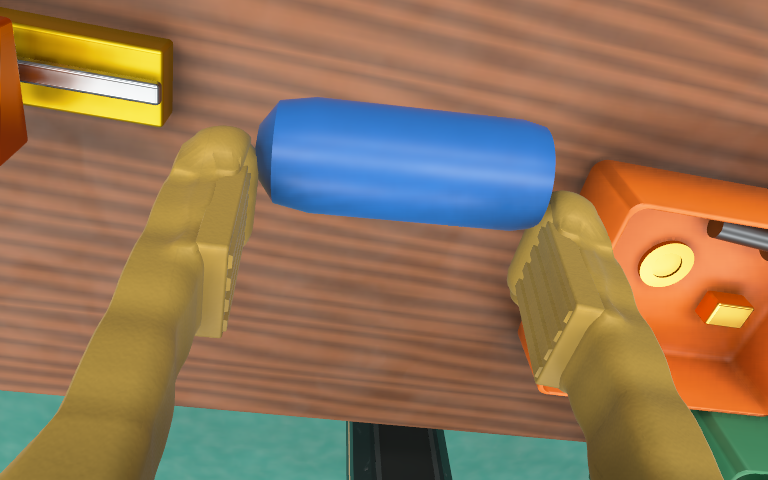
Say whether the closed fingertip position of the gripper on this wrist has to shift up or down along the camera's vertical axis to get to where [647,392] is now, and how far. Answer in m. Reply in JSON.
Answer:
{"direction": "down", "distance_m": 0.030}

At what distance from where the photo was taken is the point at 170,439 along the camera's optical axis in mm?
1546

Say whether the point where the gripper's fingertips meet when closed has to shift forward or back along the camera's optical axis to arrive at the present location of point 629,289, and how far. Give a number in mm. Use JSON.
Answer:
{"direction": "back", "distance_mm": 21}

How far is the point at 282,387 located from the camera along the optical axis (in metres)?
0.386

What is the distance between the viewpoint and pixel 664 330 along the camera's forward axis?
1.229 ft

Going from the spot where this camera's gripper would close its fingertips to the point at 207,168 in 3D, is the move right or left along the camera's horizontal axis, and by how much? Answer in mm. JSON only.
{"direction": "left", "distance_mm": 37}

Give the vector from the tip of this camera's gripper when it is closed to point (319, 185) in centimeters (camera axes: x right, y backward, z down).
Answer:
(-1.5, 1.6, -0.6)

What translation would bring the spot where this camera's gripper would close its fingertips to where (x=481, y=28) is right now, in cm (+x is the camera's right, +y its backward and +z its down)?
(4.3, -12.7, -9.2)

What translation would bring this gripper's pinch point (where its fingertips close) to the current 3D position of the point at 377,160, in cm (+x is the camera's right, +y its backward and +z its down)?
(-0.3, 1.8, -1.1)

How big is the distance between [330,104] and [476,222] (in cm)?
4.1

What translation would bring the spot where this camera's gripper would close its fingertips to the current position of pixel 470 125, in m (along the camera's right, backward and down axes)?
(0.017, 0.013, -0.019)

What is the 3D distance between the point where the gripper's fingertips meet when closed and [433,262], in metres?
0.203

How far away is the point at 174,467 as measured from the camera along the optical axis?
1614mm

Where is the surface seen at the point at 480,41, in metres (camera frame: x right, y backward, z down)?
(0.045, -0.266, -0.092)

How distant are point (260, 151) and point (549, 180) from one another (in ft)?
0.203

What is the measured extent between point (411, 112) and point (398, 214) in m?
0.022

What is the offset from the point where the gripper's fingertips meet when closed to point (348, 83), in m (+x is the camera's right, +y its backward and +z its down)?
(-0.019, -0.138, -0.069)

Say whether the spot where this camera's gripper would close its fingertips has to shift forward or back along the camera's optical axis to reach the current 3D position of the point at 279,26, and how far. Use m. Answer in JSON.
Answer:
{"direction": "forward", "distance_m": 0.121}

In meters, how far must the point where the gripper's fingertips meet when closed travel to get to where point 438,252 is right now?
0.199

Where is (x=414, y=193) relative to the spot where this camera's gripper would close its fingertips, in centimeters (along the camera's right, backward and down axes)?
(0.5, 1.5, -0.5)
